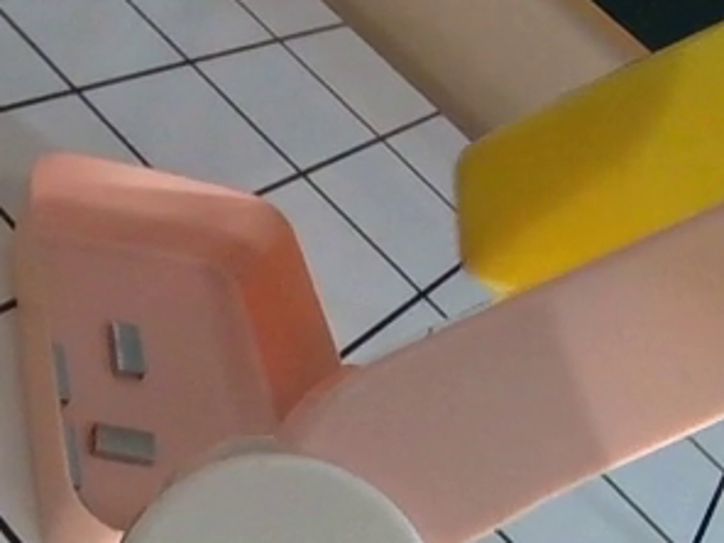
- Estimate the depth separation of the point at (214, 40) relative to the tray near (177, 211).
(1) 45.5 cm
(2) 18.0 cm
(3) 28.6 cm
(4) 72.3 cm
- 2
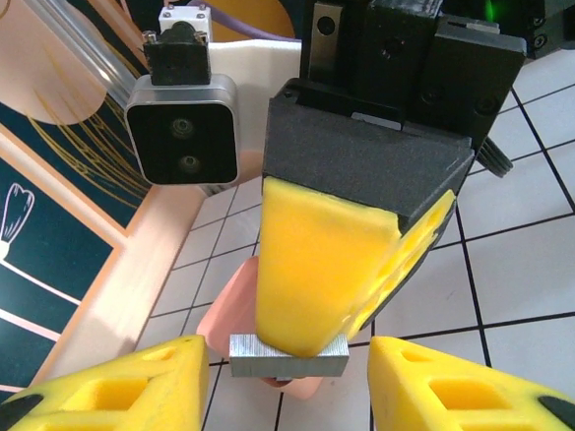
- Estimate the depth separation of the point at (355, 366) relative to the staples near (288, 367).
(1) 191.3 cm
(2) 54.0 cm
(3) 28.7 cm
(4) 101.7 cm
- 3
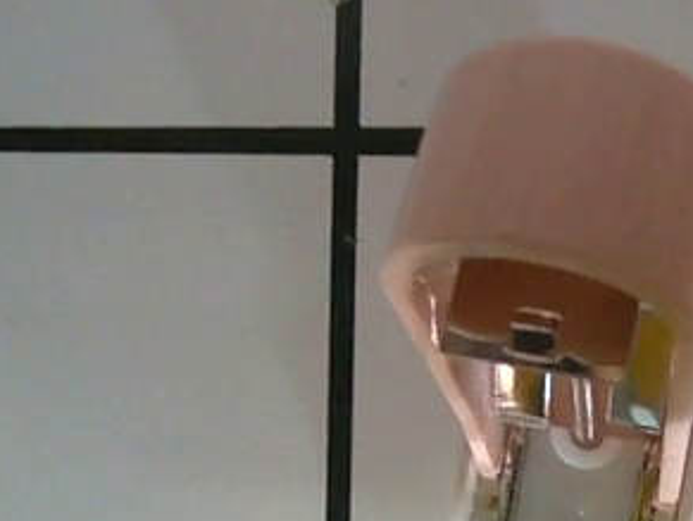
- Estimate the depth separation of the point at (246, 146) relative to the stapler near (570, 246).
(1) 4.1 cm
(2) 17.7 cm
(3) 8.5 cm
(4) 2.0 cm
- 3
